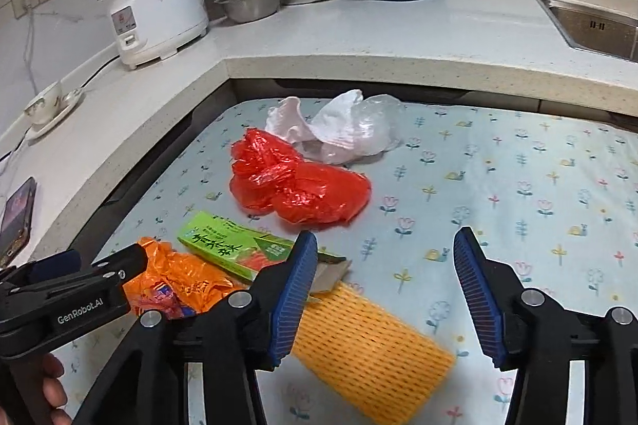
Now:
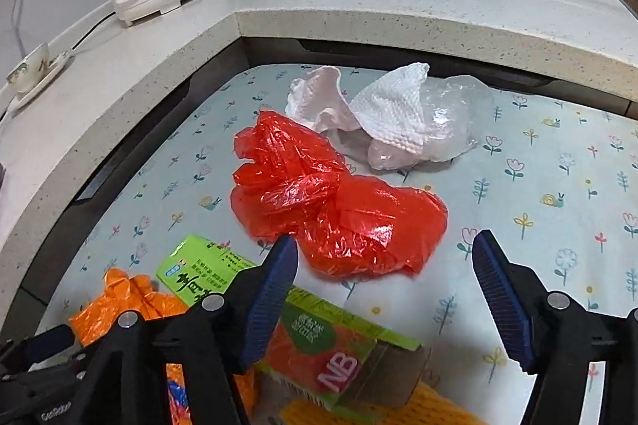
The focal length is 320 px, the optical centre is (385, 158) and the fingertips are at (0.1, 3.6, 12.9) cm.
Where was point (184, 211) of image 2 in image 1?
[194, 203]
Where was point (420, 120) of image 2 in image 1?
[350, 127]
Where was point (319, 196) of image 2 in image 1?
[285, 176]
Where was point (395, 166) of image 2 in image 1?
[340, 161]
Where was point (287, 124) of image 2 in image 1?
[265, 135]
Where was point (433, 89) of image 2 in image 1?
[359, 106]
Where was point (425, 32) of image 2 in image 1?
[365, 67]
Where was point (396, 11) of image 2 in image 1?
[342, 52]
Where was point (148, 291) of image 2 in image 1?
[169, 252]
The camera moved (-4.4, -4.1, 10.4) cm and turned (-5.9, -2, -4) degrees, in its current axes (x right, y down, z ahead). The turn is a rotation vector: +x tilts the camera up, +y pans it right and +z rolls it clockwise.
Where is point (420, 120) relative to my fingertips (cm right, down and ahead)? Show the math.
Same point in image 1: (350, 127)
Lens distortion: small
Corrected for the turn = (350, 127) rotated by (5.9, 2, 4) degrees = (364, 91)
Disparity in x = 364 - 420 = -56 px
Pixels from centre = 364 - 385 = -21 px
Depth = (focal length * move right - pixels from centre * move ahead) / disparity = (320 * (-4.4) - (-21) * 10.4) / (-56) = (-1408 - (-218.4)) / (-56) = -1189.6 / (-56) = 21.2 cm
Right of the camera = (x - centre x) * depth / focal length = (420 - 385) * 21.2 / 320 = 2.3 cm
Down from the camera = (y - centre y) * depth / focal length = (120 - 158) * 21.2 / 320 = -2.5 cm
Offset = (right, down, depth) - fingertips = (2.3, -2.5, 21.2) - (0.1, 3.6, 12.9) = (2.2, -6.1, 8.3) cm
Between the fingers? no
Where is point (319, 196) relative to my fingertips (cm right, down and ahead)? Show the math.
Same point in image 1: (285, 176)
Lens distortion: small
Corrected for the turn = (285, 176) rotated by (5.9, 2, 4) degrees = (297, 136)
Disparity in y = 136 - 196 = -60 px
Pixels from centre = 136 - 158 = -22 px
Depth = (focal length * move down - pixels from centre * move ahead) / disparity = (320 * (-4.1) - (-22) * 10.4) / (-60) = (-1312 - (-228.8)) / (-60) = -1083.2 / (-60) = 18.1 cm
Right of the camera = (x - centre x) * depth / focal length = (319 - 385) * 18.1 / 320 = -3.7 cm
Down from the camera = (y - centre y) * depth / focal length = (196 - 158) * 18.1 / 320 = 2.1 cm
Offset = (right, down, depth) - fingertips = (-3.7, 2.1, 18.1) - (0.1, 3.6, 12.9) = (-3.8, -1.5, 5.2) cm
Between the fingers? no
